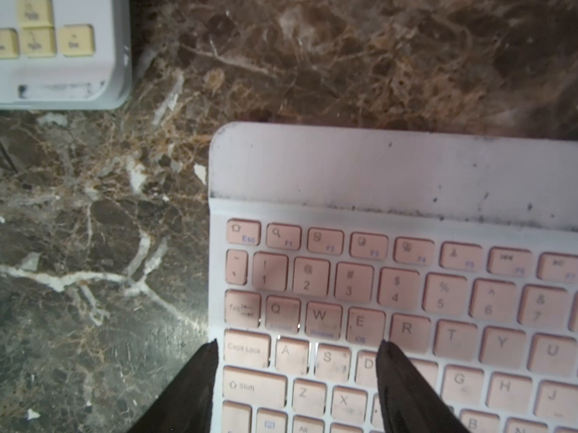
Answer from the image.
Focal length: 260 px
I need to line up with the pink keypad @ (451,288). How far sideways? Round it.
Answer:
right: 6 centimetres
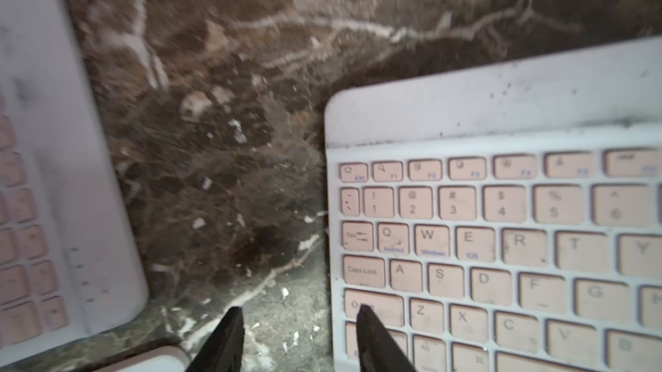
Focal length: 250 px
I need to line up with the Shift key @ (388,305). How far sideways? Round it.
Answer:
right: 4 centimetres
